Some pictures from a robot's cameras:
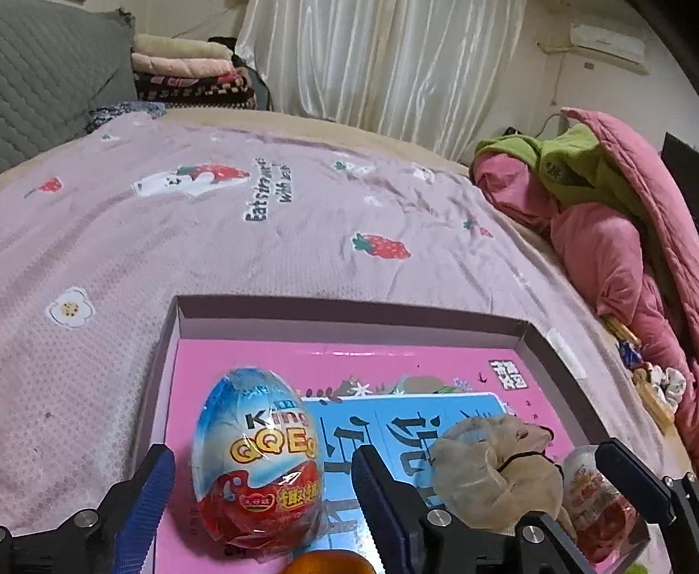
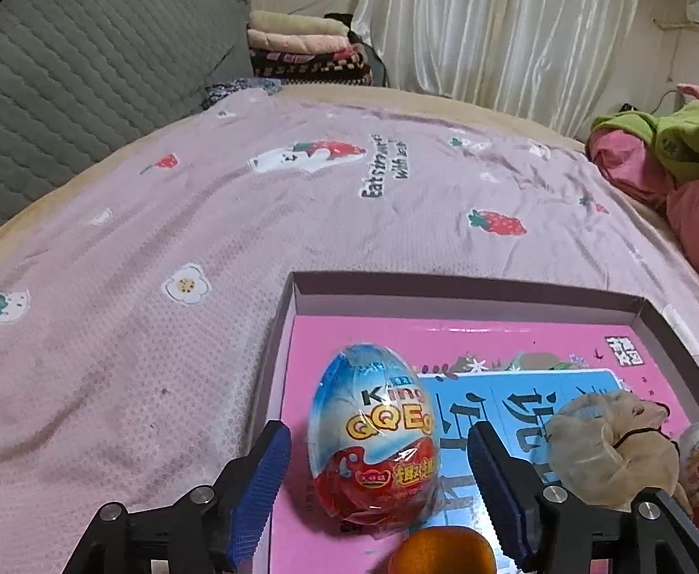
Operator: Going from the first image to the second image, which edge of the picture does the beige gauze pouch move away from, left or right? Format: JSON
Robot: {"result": "left"}
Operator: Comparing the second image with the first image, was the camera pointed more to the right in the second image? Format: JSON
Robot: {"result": "no"}
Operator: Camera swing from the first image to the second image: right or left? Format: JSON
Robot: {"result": "left"}
